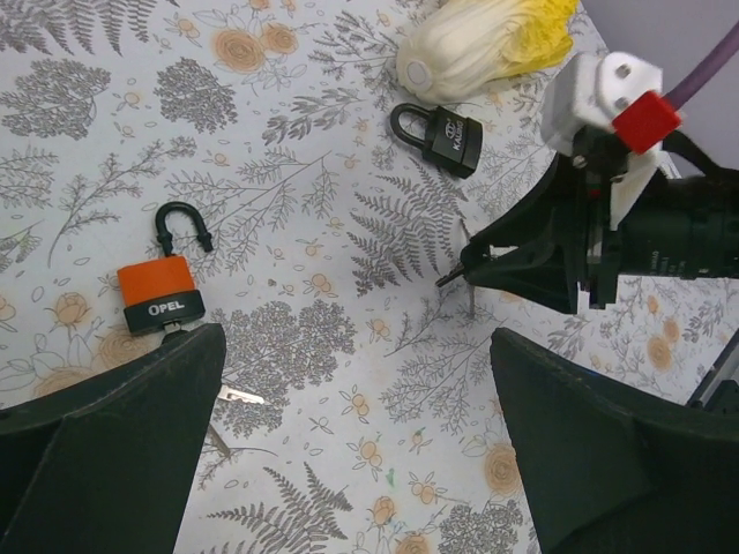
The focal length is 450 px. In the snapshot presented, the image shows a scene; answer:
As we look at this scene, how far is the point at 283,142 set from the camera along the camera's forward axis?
1.198 ft

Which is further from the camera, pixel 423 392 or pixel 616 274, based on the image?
pixel 423 392

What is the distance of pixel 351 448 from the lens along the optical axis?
0.33 metres

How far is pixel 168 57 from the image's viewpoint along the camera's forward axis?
34.0cm

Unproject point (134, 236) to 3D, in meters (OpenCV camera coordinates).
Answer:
(-0.151, -0.030, 0.301)

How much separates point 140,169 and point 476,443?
33.4 cm

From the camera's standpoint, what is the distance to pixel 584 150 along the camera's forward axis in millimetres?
198

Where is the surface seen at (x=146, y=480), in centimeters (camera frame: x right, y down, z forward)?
(-4.6, 4.3, 9.7)

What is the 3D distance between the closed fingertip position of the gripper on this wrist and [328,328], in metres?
0.20

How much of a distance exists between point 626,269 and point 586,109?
0.371ft

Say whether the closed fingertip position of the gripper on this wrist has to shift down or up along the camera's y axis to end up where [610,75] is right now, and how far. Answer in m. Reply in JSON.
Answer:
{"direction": "up", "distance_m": 0.108}

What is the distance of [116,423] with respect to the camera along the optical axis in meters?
0.09

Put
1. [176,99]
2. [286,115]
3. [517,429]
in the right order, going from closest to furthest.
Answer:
[517,429] → [176,99] → [286,115]

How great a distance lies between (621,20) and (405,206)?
0.48m

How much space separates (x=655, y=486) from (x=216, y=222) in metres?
0.31

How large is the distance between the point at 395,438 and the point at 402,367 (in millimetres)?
54

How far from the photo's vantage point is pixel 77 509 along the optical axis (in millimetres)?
74

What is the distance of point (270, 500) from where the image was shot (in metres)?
0.30

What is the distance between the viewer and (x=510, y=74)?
1.520 feet

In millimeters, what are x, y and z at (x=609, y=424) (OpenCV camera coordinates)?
(44, 25, 79)

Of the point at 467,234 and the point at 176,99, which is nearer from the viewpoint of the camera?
the point at 176,99

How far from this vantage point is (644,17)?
593 mm

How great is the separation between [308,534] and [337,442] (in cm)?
6.2

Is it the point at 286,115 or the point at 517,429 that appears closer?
the point at 517,429

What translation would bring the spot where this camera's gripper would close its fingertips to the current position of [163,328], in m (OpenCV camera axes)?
(-0.126, 0.012, 0.141)

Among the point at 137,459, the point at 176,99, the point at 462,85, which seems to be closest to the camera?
the point at 137,459

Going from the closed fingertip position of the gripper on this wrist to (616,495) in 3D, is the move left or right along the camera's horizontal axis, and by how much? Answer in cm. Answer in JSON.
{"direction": "right", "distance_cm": 4.5}
